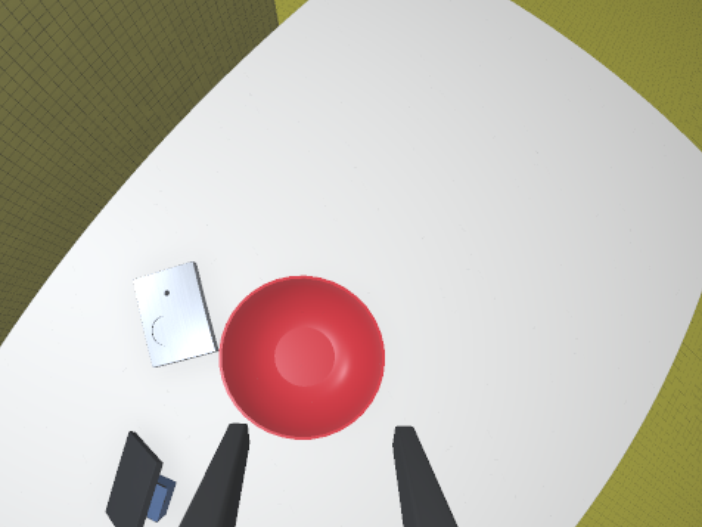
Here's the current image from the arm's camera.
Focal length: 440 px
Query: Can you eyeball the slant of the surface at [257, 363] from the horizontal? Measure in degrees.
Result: approximately 36 deg
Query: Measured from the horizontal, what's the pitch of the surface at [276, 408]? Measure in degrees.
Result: approximately 48 deg
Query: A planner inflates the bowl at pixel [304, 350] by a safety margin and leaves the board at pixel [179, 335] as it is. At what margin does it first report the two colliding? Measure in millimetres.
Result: approximately 28 millimeters
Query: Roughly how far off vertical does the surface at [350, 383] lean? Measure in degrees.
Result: approximately 48 deg
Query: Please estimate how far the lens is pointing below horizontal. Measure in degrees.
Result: approximately 79 deg
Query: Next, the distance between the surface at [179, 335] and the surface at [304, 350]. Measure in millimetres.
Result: approximately 139 millimeters
